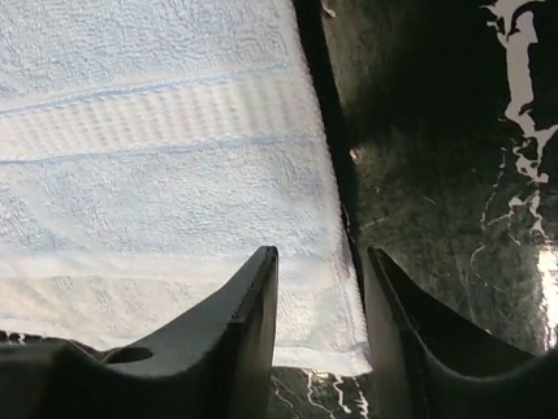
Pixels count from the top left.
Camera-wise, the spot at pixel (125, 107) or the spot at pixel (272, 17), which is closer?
the spot at pixel (272, 17)
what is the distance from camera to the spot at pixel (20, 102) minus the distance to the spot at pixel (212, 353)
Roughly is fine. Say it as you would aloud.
twelve centimetres
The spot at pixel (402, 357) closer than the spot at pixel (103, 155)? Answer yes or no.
yes
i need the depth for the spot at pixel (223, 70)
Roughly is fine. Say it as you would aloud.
sixteen centimetres
